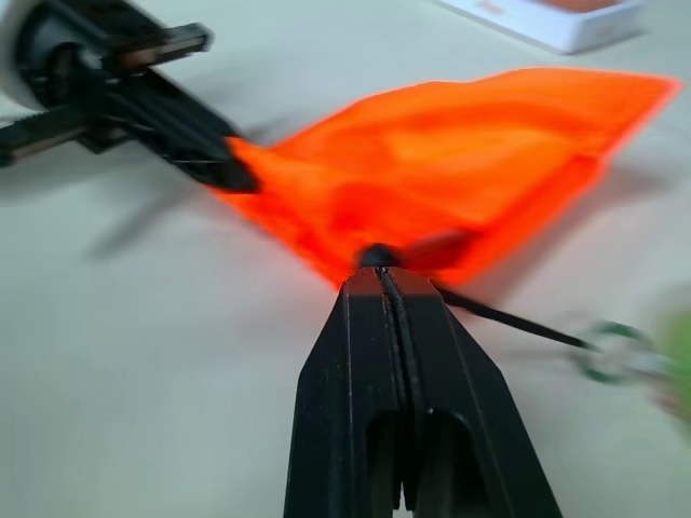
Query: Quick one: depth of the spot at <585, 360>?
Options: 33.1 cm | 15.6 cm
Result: 15.6 cm
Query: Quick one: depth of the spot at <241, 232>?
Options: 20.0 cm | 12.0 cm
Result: 20.0 cm
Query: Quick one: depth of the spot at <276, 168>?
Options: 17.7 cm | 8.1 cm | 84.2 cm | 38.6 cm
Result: 17.7 cm
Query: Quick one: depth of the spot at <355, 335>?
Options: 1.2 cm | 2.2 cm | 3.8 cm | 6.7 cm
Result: 6.7 cm
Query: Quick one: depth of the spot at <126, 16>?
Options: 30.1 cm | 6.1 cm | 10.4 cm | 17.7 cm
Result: 17.7 cm
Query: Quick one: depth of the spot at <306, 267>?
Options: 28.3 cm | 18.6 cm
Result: 18.6 cm
